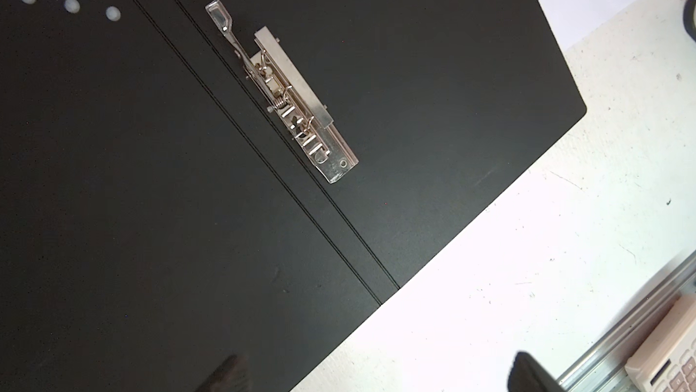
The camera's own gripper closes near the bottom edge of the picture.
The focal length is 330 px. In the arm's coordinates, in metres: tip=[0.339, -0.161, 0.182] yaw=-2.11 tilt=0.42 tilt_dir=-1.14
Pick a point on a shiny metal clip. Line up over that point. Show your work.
Shiny metal clip: at (294, 102)
Spot straight below the gripper: (315, 233)
Error right in the image ≈ -0.012 m
Error up in the image ≈ 0.093 m
Image right, in the arm's axes = (cos(yaw), sin(yaw)) = (cos(-2.11), sin(-2.11)) = (-0.513, -0.858)
Image up, in the arm's axes = (-sin(yaw), cos(yaw)) = (0.858, -0.513)
Move = error right · image right + error up · image up = -0.012 · (-0.513, -0.858) + 0.093 · (0.858, -0.513) = (0.086, -0.037) m
New position = tip + move = (0.339, -0.161) + (0.086, -0.037) = (0.425, -0.198) m
Length of the move = √(0.086² + (-0.037)²) = 0.094 m
Lined up already (within 0.02 m)? 0.094 ≥ 0.02, so no
